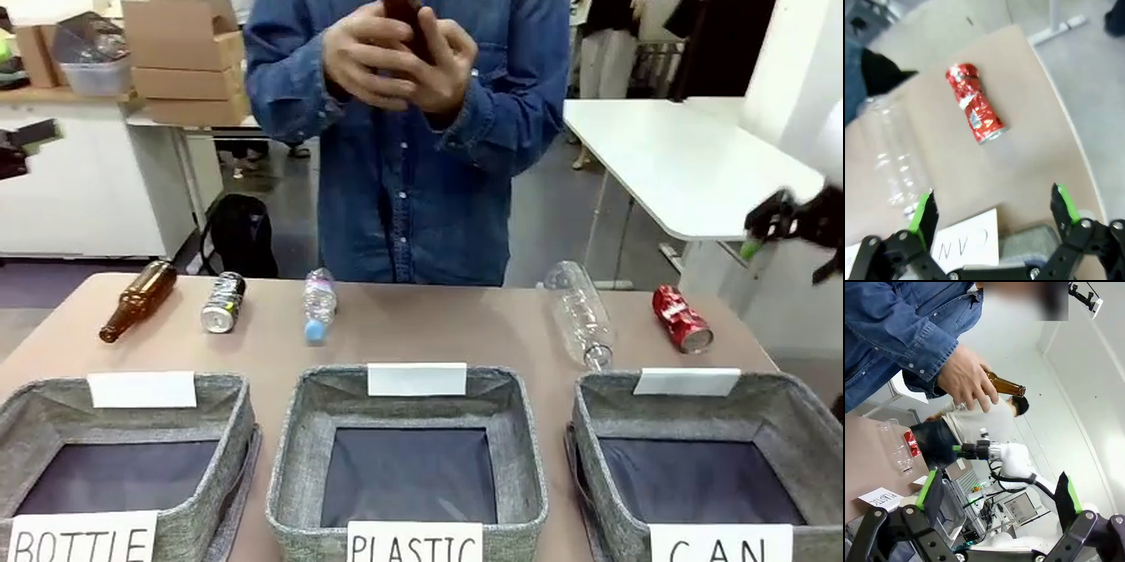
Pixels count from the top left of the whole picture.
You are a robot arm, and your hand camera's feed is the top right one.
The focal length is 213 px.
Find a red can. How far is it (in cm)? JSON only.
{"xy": [975, 104], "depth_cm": 31.5}
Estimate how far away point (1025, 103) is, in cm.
34.0
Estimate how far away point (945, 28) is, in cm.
122.6
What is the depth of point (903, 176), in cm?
40.6
